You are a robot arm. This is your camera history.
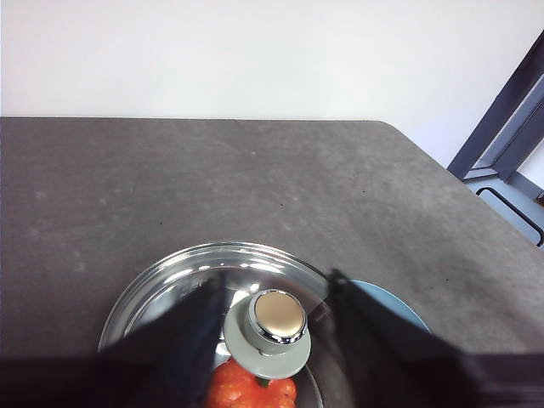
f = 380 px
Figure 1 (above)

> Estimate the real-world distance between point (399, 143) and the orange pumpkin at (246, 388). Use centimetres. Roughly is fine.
95 centimetres
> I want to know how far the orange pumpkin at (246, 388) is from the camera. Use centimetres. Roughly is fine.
32 centimetres
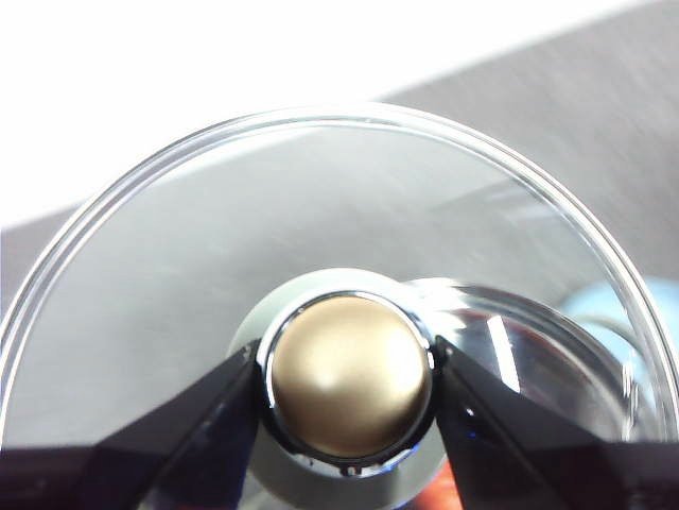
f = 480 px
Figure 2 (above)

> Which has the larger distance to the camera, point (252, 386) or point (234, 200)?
Point (234, 200)
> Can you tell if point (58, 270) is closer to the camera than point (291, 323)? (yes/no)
No
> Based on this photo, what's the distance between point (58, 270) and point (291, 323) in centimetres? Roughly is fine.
9 centimetres
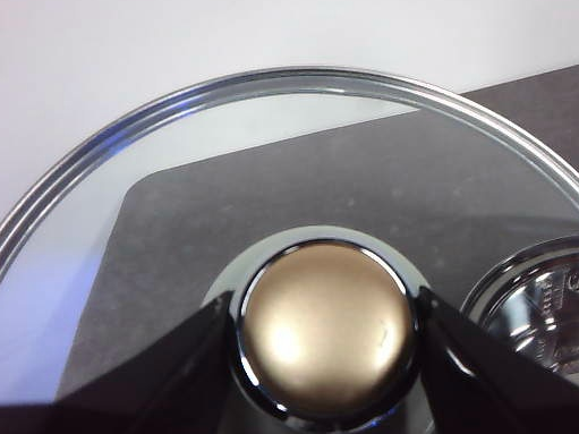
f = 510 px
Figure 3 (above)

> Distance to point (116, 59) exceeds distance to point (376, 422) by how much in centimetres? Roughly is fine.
69 centimetres
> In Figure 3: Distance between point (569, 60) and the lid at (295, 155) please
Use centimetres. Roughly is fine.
48 centimetres
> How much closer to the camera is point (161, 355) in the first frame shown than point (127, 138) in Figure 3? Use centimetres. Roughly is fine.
6 centimetres
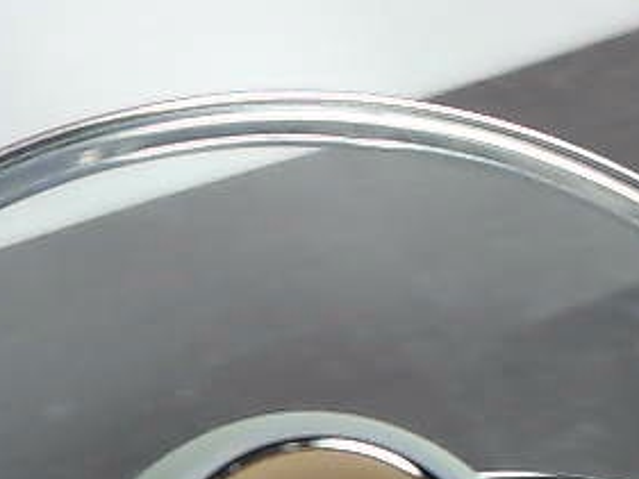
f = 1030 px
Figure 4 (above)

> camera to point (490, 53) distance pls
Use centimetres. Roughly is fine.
91 centimetres
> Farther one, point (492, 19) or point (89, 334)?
Point (492, 19)
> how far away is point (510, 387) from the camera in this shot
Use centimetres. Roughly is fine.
62 centimetres
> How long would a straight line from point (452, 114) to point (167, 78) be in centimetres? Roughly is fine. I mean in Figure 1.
106 centimetres
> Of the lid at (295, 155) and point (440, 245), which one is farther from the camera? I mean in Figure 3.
The lid at (295, 155)
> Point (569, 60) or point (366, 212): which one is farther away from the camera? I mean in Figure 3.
Point (569, 60)
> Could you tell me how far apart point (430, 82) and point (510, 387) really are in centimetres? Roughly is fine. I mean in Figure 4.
36 centimetres
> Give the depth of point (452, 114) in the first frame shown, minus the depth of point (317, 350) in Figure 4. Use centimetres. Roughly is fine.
73 centimetres
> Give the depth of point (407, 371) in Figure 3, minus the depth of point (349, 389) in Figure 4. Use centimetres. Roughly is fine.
-53 centimetres
